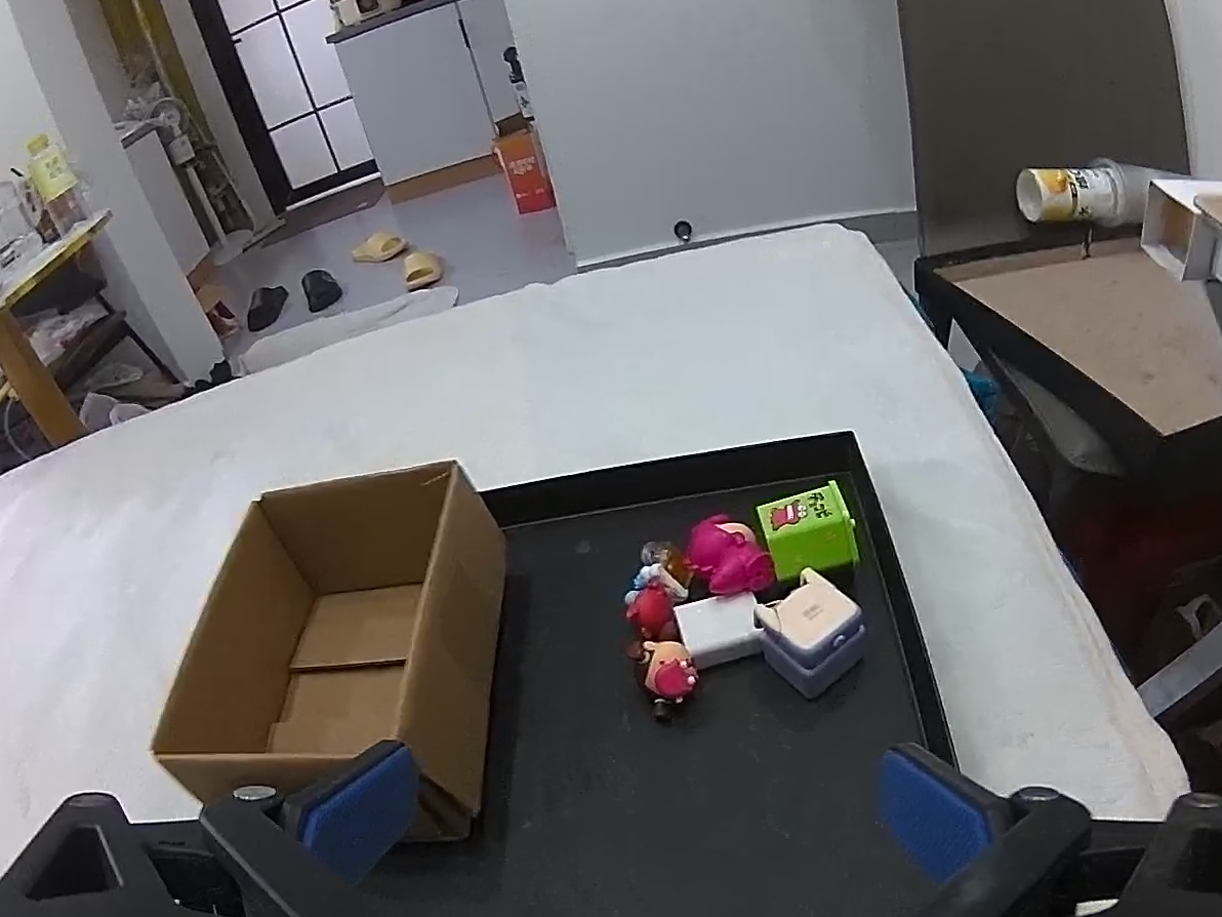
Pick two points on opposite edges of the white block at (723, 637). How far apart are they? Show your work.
Real size ≈ 3.7 cm
Edges: (712, 597), (730, 661)
Size in pixels = √((730 − 712)² + (661 − 597)²) = 66 px
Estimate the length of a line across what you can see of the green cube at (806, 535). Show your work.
Real size ≈ 5.0 cm
Edges: (766, 549), (854, 520)
Size in pixels = √((854 − 766)² + (549 − 520)²) = 93 px
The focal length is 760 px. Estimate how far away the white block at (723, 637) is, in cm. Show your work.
Depth = focal length × real size ÷ size in pixels = 760 × 3.7 ÷ 66 = 42.6 cm
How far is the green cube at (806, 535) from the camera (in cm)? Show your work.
Depth = focal length × real size ÷ size in pixels = 760 × 5.0 ÷ 93 = 40.9 cm
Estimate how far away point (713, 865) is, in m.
0.340
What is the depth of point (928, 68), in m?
0.654
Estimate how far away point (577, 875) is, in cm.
34.7
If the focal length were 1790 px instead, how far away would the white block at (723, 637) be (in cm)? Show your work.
Depth = focal length × real size ÷ size in pixels = 1790 × 3.7 ÷ 66 = 100.3 cm
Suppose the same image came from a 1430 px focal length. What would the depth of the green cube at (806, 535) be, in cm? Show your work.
Depth = focal length × real size ÷ size in pixels = 1430 × 5.0 ÷ 93 = 76.9 cm
